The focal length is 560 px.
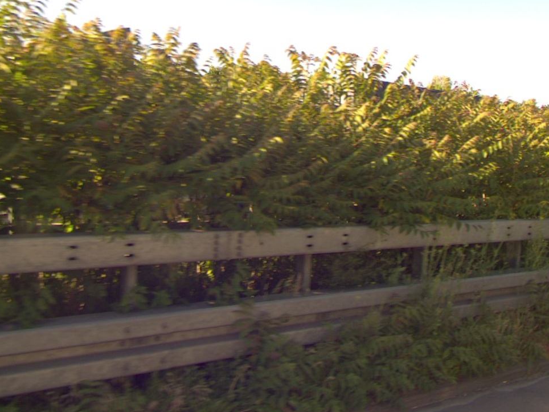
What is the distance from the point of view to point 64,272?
296 cm

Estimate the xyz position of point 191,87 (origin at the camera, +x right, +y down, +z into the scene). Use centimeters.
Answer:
(-57, -78, 378)

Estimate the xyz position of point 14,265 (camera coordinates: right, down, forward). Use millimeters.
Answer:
(-1342, 297, 2796)

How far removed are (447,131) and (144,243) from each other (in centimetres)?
372

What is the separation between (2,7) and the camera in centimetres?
337

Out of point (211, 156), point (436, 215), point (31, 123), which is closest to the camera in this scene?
point (31, 123)

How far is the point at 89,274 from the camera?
3.31 m

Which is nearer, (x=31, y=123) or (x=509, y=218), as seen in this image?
(x=31, y=123)

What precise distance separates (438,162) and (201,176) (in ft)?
7.86

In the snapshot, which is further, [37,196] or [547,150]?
[547,150]

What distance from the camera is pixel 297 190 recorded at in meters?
3.54

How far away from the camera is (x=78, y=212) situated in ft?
10.5

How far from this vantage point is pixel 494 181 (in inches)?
252

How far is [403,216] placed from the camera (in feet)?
14.6

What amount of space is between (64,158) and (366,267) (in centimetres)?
256

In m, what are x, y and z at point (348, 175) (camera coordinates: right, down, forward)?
(0.54, -0.22, 4.21)

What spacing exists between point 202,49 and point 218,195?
82.8 inches

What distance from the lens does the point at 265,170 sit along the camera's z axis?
3904mm

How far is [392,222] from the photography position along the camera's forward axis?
174 inches

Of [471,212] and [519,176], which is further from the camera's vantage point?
[519,176]

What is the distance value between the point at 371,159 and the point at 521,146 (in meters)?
2.85

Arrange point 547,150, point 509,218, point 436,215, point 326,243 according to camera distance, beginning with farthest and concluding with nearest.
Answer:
1. point 547,150
2. point 509,218
3. point 436,215
4. point 326,243

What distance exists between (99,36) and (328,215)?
2.15 m
